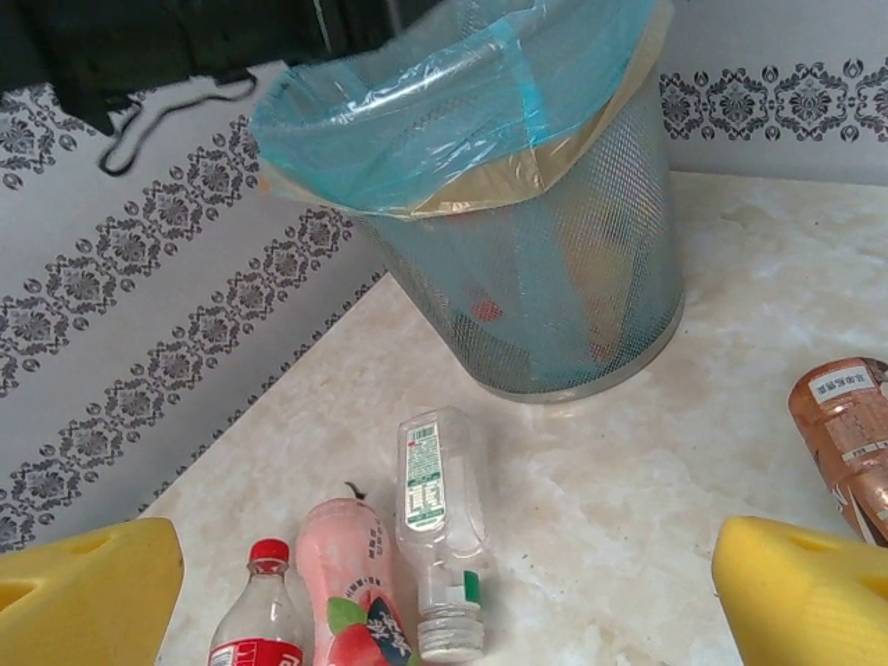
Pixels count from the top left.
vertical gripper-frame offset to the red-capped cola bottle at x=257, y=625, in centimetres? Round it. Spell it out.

Down by twenty-six centimetres.

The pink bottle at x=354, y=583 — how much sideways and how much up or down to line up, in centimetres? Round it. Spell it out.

Left by six centimetres, down by twenty-two centimetres.

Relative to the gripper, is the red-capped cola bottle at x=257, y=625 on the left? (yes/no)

Yes.

